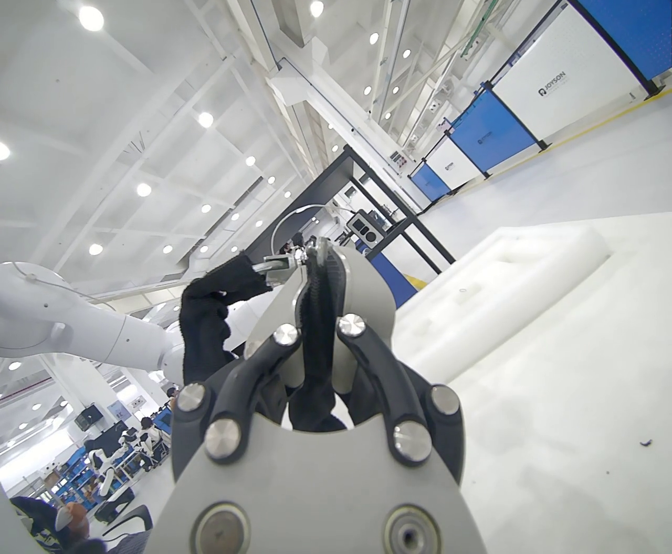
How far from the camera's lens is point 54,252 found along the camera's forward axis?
370.0 cm

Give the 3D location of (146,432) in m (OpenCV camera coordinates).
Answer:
(-3.108, 2.958, 4.338)

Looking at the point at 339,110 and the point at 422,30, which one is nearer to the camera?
the point at 339,110

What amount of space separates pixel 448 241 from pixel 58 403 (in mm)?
7486

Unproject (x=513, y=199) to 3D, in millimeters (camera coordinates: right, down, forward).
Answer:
(2001, -695, 2517)

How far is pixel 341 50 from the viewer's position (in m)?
4.331

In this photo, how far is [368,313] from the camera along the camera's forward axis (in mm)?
97

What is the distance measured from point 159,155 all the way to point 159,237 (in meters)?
2.097

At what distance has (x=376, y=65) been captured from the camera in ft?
16.652

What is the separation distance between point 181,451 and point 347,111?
4650mm

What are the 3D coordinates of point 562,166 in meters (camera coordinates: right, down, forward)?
(2.290, -0.948, 2.213)

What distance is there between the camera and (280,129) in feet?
17.870

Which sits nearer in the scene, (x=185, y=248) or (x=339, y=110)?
(x=339, y=110)

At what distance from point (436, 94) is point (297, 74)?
11.868 ft

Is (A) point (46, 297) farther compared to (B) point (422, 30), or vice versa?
(B) point (422, 30)

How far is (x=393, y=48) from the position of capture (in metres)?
4.583

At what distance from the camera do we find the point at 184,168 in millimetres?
4515

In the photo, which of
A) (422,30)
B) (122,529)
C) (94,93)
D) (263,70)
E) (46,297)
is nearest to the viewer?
(46,297)

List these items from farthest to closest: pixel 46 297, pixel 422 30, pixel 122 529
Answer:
pixel 422 30, pixel 122 529, pixel 46 297

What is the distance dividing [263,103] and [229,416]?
18.094 ft

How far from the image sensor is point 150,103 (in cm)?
312.2

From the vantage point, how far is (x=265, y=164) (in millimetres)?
6204

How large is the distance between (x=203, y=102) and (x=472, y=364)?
4792 millimetres
